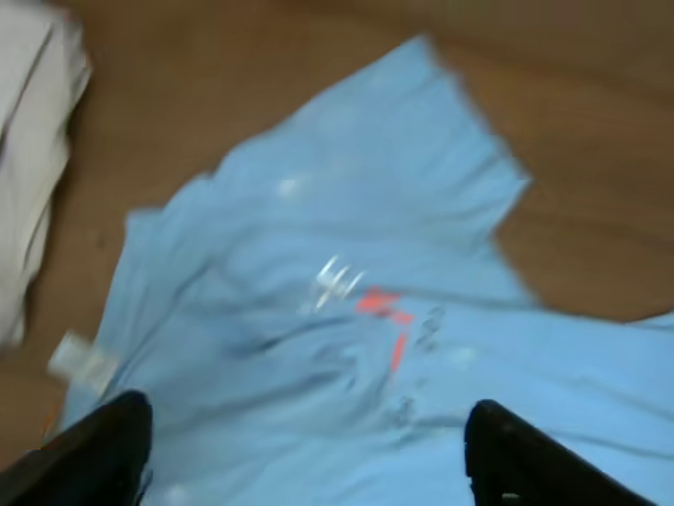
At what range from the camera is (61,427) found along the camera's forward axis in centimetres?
32.8

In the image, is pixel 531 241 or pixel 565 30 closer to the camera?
pixel 531 241

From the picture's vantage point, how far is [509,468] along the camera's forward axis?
0.253 ft

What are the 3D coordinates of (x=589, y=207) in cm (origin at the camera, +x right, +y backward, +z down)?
(25.3, -47.2, -4.6)

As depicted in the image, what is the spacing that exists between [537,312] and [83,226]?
1.330ft

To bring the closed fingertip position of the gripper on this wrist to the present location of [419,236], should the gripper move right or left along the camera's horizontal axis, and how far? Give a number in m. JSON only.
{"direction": "right", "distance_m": 0.080}

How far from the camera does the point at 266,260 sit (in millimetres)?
371

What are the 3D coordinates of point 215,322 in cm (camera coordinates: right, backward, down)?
(-9.8, -36.0, 5.6)

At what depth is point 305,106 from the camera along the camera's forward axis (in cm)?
41.1

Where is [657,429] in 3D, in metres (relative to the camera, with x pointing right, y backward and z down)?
(0.309, -0.454, 0.170)

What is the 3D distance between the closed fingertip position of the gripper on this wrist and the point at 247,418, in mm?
287

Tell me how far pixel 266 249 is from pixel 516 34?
13.57 inches

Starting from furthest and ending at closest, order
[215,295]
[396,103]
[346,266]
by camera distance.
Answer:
[396,103], [346,266], [215,295]

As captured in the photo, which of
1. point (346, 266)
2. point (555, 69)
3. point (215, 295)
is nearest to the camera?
point (215, 295)

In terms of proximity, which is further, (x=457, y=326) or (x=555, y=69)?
(x=555, y=69)

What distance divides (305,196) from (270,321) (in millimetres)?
111

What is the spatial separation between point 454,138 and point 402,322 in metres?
0.185

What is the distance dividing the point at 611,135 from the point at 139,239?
478mm

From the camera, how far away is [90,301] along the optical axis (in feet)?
1.132

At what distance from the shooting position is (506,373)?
0.416 metres

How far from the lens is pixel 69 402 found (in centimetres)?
33.2

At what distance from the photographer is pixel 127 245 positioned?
0.357 meters

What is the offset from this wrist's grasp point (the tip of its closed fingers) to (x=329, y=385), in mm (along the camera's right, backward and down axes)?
(0, -278, 74)

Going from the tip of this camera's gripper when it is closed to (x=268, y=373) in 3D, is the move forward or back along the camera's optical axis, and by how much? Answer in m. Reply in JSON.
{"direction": "forward", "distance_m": 0.269}

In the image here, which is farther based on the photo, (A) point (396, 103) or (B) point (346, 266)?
(A) point (396, 103)

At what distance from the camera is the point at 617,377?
1.478 ft

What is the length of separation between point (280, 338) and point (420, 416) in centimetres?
13.7
